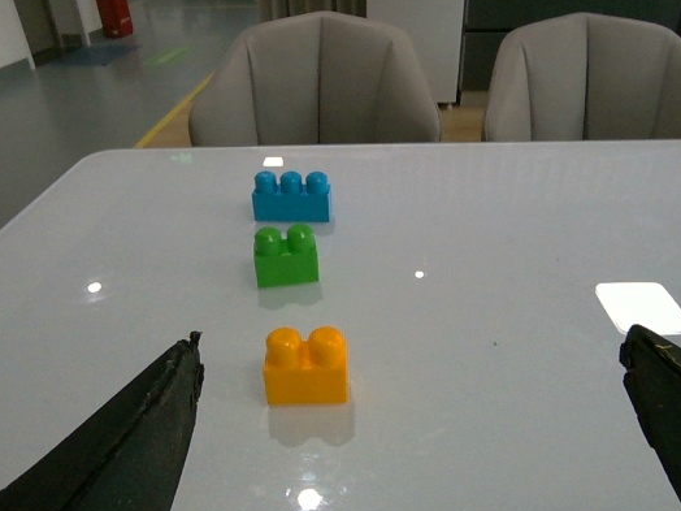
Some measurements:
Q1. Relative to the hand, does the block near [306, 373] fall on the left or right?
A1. left

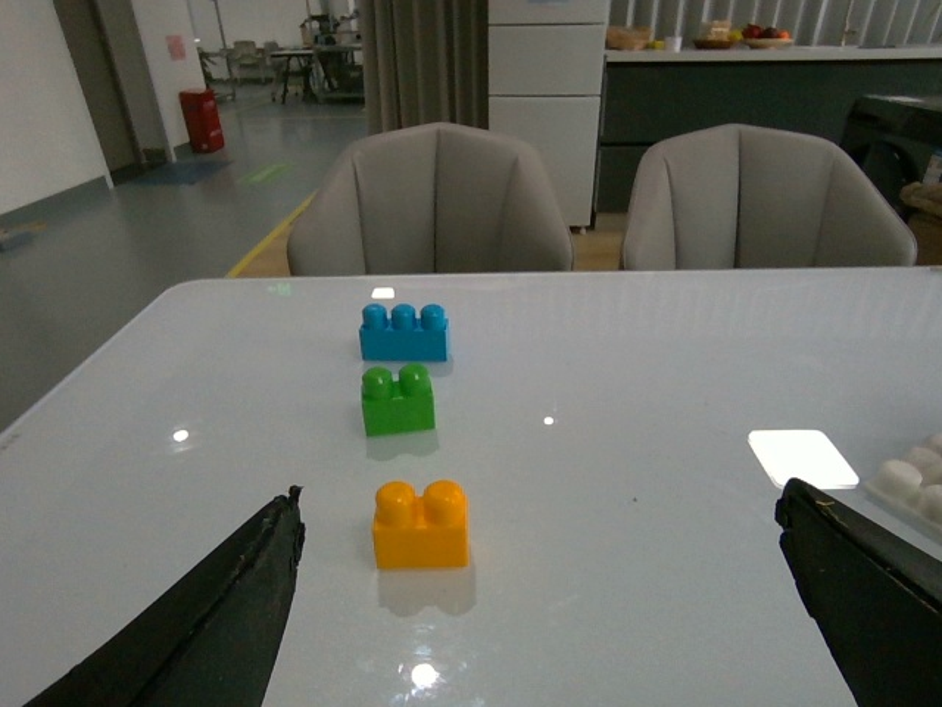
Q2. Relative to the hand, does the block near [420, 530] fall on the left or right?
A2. left

